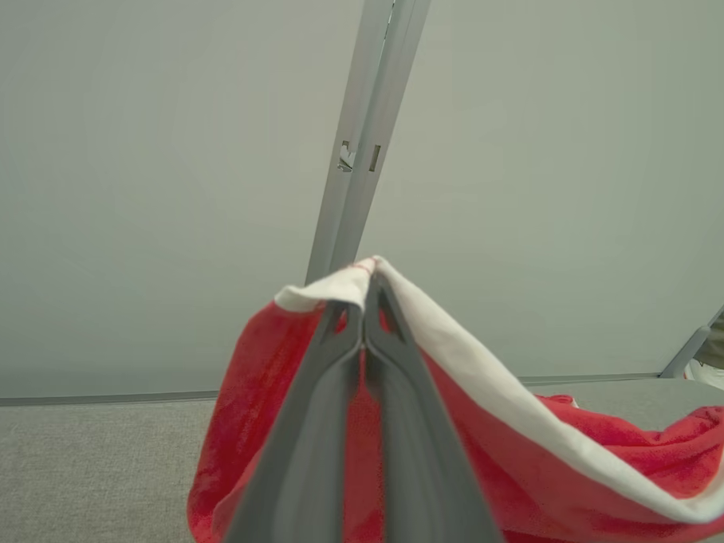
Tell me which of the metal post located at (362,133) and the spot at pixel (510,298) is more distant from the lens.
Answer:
the spot at pixel (510,298)
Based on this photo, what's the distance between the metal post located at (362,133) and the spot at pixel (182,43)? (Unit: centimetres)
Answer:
20.8 cm
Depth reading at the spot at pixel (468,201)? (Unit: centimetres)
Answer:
55.6 cm
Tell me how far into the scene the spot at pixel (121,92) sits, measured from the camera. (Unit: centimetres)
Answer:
36.7 cm
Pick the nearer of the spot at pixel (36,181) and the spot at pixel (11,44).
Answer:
the spot at pixel (11,44)
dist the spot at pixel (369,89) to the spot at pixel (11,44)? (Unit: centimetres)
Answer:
34.3 cm
